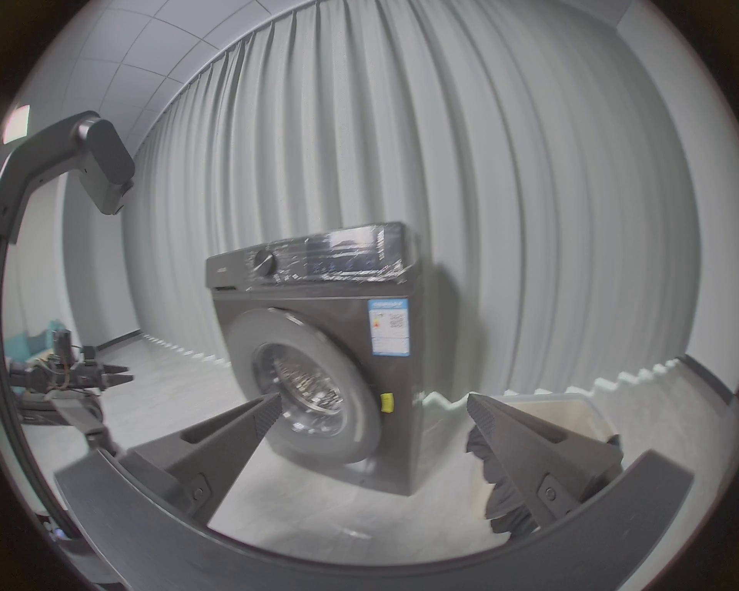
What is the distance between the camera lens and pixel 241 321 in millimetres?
446

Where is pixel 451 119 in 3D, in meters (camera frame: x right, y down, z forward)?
(0.348, -0.752, 0.643)

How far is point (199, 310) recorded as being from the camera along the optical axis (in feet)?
4.586

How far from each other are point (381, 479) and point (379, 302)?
0.580 meters

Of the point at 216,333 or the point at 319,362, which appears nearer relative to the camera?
the point at 319,362

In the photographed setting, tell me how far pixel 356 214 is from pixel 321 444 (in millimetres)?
872

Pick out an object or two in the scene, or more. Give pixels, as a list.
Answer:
- basket [570, 404]

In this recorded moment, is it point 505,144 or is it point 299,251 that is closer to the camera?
point 299,251

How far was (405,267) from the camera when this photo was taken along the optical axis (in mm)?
320

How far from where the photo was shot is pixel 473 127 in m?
0.666

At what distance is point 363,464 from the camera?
0.489 m

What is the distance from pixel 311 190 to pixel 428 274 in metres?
0.691

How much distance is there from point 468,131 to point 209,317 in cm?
209.3

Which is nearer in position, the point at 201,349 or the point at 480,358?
the point at 480,358

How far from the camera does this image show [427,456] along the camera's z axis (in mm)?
656

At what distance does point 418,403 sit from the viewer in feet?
1.423

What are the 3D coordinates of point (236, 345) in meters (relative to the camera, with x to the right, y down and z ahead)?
(-0.368, 0.140, 0.485)

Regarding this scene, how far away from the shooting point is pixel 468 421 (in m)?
0.795
